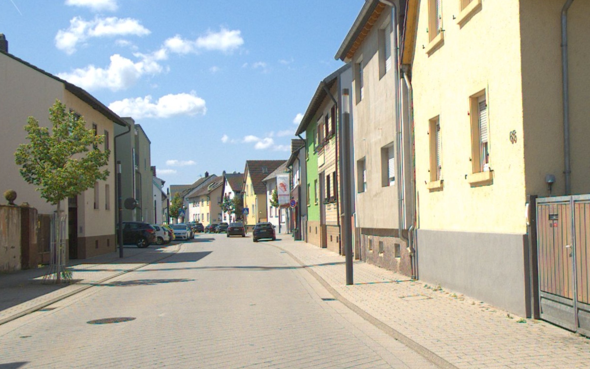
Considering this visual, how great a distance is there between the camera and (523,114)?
442 inches

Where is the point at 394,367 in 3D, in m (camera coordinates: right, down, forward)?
(1.04, 1.82, 7.99)

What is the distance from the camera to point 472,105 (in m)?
13.8

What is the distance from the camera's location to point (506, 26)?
38.9 feet

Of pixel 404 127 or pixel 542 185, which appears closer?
pixel 542 185

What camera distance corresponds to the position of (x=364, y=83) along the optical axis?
81.8 feet

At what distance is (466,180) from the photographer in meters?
14.3

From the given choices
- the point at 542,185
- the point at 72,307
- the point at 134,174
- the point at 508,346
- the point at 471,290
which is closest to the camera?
the point at 508,346

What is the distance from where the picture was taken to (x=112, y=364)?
28.3 ft

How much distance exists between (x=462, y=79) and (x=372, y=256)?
11.7m

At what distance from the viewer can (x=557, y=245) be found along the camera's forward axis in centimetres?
1025

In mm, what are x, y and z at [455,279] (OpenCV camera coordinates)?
(3138, 1779, 15011)

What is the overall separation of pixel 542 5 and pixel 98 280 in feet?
52.6

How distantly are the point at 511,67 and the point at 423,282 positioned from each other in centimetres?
699

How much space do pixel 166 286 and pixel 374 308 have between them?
804cm

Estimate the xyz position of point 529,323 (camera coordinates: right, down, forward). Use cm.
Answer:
(326, 184, 1057)

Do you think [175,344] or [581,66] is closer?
[175,344]

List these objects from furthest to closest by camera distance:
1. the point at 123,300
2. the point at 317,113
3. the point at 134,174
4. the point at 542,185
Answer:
the point at 134,174
the point at 317,113
the point at 123,300
the point at 542,185

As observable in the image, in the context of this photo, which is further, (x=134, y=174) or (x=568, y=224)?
(x=134, y=174)

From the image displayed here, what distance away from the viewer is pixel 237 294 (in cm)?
1706

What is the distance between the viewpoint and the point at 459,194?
48.5 feet

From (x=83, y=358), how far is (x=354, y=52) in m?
18.6

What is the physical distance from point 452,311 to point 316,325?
228 cm
